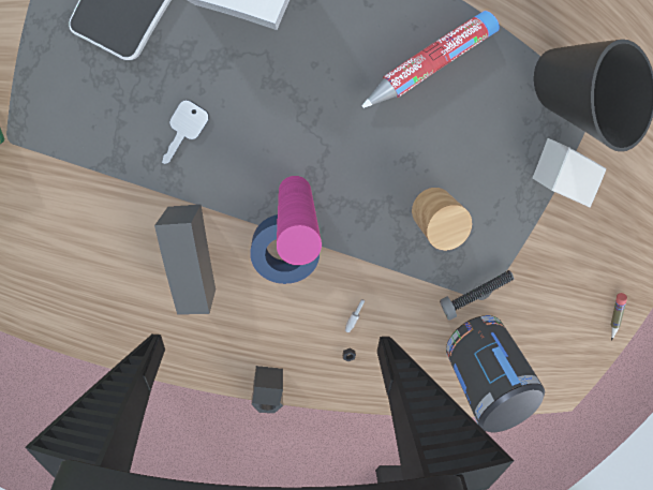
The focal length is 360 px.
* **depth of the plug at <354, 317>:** 0.344 metres.
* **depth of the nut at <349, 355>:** 0.379 metres.
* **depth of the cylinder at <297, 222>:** 0.203 metres.
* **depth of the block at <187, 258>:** 0.262 metres.
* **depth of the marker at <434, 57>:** 0.226 metres.
